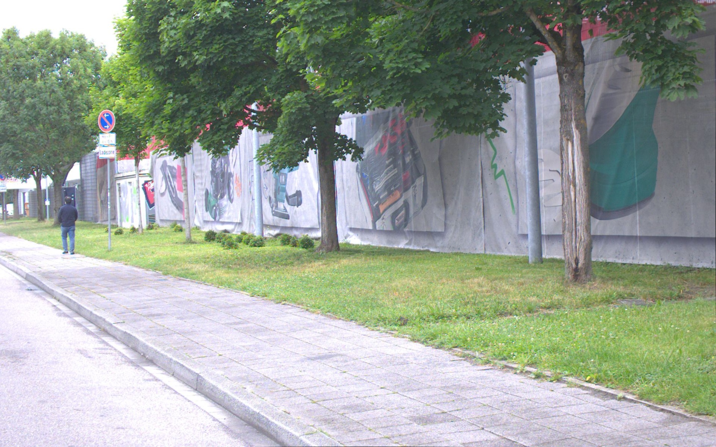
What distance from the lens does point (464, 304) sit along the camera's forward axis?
556 inches

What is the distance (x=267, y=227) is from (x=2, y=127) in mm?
32774

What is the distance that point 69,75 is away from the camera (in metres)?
64.4

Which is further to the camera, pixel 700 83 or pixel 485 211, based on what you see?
pixel 485 211

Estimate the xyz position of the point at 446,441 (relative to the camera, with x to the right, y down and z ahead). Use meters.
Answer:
(0.54, 1.33, 7.66)

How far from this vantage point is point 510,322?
13.2 meters

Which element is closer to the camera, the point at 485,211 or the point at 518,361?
the point at 518,361

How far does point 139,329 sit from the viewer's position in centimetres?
1501

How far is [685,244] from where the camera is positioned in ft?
56.1

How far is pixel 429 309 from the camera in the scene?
46.5 feet

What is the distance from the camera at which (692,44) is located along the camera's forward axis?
1662cm

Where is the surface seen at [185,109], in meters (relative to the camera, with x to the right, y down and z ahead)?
(-3.18, -2.04, 23.96)

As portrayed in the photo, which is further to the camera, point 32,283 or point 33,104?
point 33,104

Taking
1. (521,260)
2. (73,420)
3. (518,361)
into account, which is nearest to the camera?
(73,420)

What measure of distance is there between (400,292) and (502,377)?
20.2 ft

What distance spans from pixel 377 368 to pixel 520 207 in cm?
1173

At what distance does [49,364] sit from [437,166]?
13531mm

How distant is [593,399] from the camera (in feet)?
28.3

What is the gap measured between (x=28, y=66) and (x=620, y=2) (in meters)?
54.1

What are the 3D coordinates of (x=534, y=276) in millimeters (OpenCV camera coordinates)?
(2381, 762, 16978)

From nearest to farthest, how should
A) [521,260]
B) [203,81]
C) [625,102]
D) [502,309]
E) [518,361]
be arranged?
[518,361] → [502,309] → [625,102] → [521,260] → [203,81]

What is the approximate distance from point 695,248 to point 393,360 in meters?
7.22

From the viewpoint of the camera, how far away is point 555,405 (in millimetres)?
8512
